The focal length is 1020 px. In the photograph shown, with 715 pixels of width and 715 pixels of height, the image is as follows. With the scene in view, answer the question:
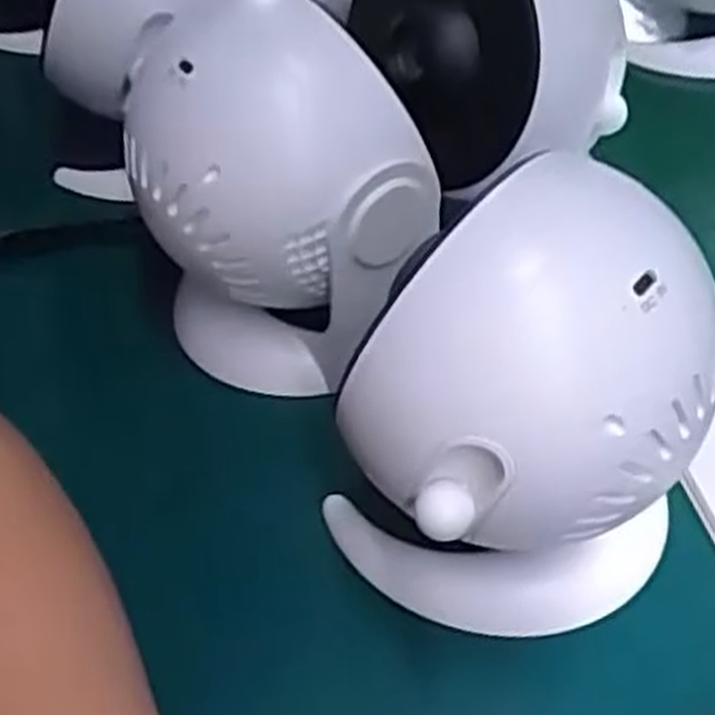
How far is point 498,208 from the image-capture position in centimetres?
26.4

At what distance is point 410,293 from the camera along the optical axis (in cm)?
26.6

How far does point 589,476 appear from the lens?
0.860 feet

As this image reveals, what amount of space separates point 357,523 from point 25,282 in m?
0.203

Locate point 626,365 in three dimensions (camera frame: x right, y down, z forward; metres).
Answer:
(0.068, 0.002, 0.254)

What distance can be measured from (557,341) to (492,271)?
0.081ft

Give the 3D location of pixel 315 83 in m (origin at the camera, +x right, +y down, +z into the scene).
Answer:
(-0.013, -0.089, 0.331)

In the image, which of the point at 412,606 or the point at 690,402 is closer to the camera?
the point at 690,402

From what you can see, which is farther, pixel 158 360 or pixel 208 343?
pixel 158 360

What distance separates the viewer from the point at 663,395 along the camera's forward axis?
258 mm

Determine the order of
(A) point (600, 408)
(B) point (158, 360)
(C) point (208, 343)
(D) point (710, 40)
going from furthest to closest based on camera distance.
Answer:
1. (D) point (710, 40)
2. (B) point (158, 360)
3. (C) point (208, 343)
4. (A) point (600, 408)

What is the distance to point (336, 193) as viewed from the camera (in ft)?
1.096

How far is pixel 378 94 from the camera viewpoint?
1.070 feet

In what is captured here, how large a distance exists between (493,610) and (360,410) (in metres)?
0.091

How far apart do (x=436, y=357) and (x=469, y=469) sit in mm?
31

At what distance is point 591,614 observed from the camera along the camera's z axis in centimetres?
32.7

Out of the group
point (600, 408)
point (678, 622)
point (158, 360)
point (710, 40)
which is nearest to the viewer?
point (600, 408)

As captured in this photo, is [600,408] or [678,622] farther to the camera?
[678,622]

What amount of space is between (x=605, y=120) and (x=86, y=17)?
215 mm

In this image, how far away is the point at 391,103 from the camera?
328mm

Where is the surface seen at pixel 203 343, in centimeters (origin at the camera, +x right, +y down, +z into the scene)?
(-6.2, -0.6, 41.6)

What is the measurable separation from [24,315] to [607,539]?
0.278m

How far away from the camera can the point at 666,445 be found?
0.266 m
